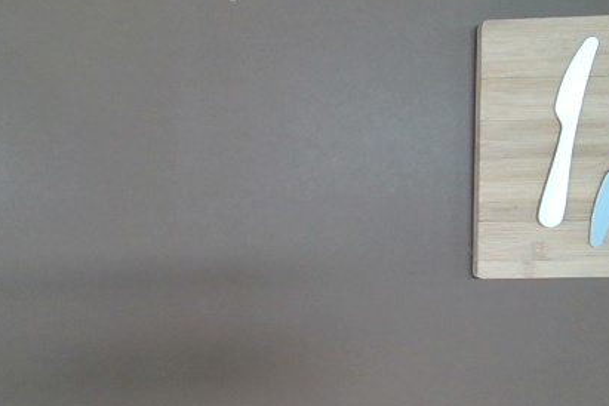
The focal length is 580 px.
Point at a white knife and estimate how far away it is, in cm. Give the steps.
Position in the image: (574, 85)
Endpoints: (546, 225), (582, 44)
Span in the image = √((582 − 546)² + (225 − 44)²) = 185 px
Real span ≈ 16.6 cm
Distance from the camera = focal length × real span / span in the image = 580 × 16.6 / 185 = 52.0 cm
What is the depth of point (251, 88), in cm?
54.9
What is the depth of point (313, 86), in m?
0.546
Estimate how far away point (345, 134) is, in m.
0.550
